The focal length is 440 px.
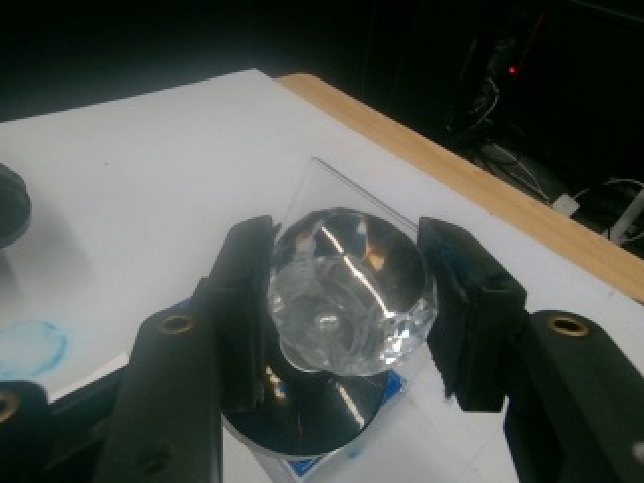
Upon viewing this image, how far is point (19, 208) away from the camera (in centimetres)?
28.0

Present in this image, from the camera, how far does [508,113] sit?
6.189ft

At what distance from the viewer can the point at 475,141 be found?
1.889 m

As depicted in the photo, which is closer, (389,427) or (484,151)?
(389,427)

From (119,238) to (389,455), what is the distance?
0.830 ft

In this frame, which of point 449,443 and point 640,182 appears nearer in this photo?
point 449,443

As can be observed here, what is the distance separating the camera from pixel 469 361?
3.20 inches

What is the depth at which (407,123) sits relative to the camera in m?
1.560

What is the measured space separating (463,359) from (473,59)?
1.805 m

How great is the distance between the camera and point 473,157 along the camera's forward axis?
187.3cm

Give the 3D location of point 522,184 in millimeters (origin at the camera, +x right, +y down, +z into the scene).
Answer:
(807, -232, 1785)

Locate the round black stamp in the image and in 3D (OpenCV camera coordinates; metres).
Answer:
[347,288], at (0.005, 0.010, 0.089)

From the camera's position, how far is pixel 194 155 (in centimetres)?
44.0

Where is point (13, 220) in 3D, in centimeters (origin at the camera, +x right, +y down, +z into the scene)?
(-20.1, -1.4, 27.6)

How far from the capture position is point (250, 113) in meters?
0.522

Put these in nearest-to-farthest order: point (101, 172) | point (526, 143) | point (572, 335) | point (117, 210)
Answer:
1. point (572, 335)
2. point (117, 210)
3. point (101, 172)
4. point (526, 143)

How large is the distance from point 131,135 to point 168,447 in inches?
18.21

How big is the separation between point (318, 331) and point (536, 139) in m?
1.991
